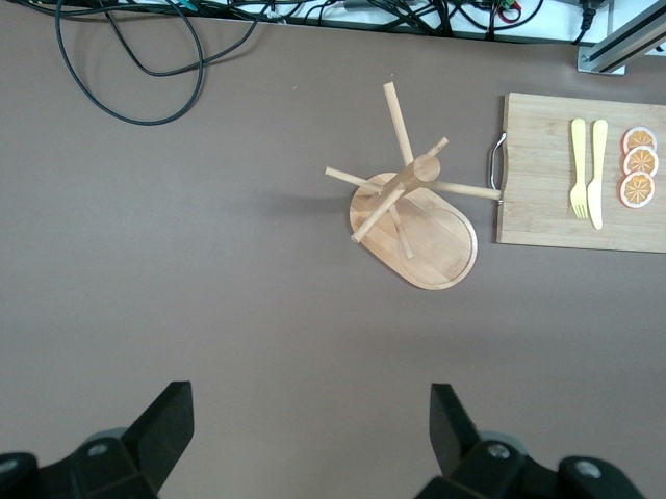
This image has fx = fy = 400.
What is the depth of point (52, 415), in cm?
61.4
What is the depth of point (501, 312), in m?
0.66
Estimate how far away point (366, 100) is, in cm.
64.0
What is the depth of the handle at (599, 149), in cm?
64.1
